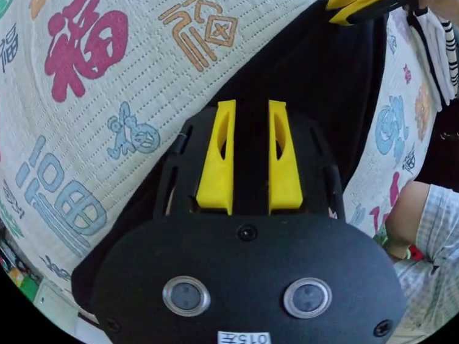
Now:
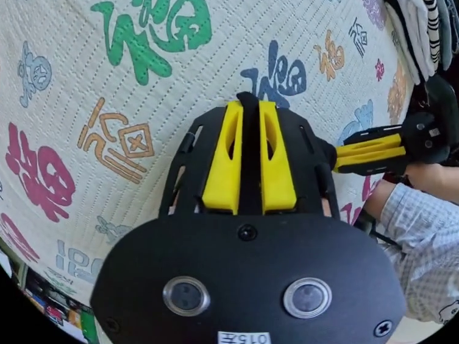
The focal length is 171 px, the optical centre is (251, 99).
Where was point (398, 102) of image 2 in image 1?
[423, 118]
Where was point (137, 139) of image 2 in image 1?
[223, 27]
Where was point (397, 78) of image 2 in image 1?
[422, 93]
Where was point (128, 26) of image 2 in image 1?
out of view
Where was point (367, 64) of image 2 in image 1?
[397, 63]
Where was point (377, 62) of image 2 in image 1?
[404, 66]
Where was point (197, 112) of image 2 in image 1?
[280, 25]
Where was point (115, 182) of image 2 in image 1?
[177, 60]
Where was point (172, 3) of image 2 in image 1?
out of view
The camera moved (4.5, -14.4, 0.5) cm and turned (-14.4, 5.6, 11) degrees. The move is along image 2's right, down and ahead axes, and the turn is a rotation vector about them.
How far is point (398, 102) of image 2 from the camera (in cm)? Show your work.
Same point in image 1: (423, 118)
Lens distortion: too large to triangulate
Depth by eye ≈ 38.9 cm
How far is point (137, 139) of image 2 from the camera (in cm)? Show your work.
Same point in image 1: (223, 27)
Lens distortion: too large to triangulate
Depth by eye ≈ 13.7 cm
